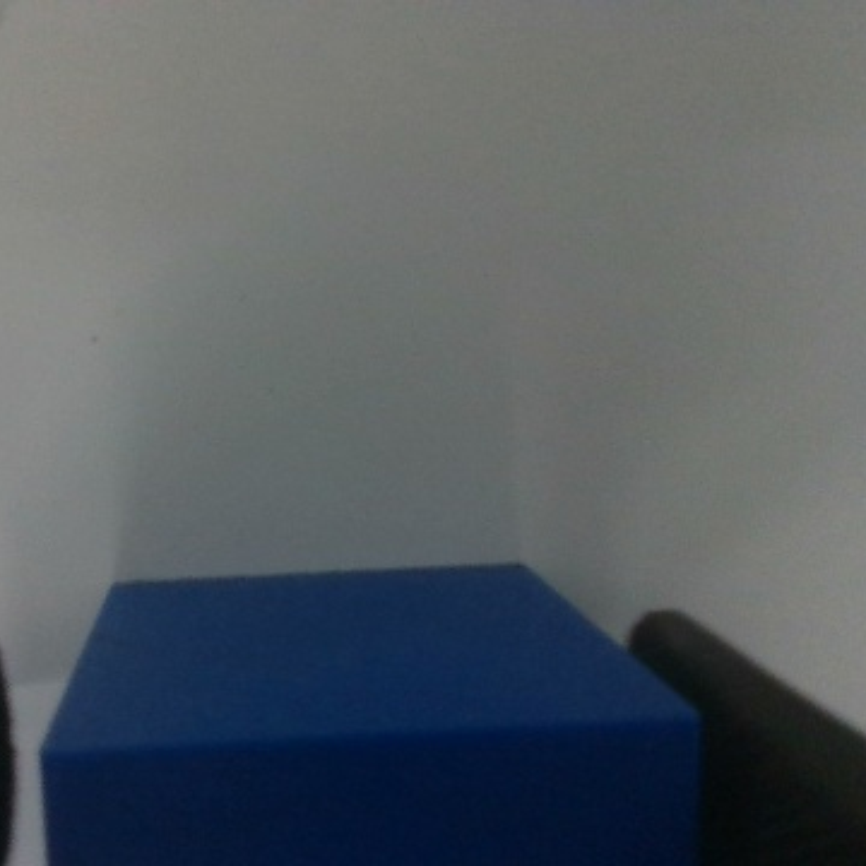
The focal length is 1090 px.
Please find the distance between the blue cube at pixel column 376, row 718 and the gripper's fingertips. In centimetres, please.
That's about 2.4 centimetres.
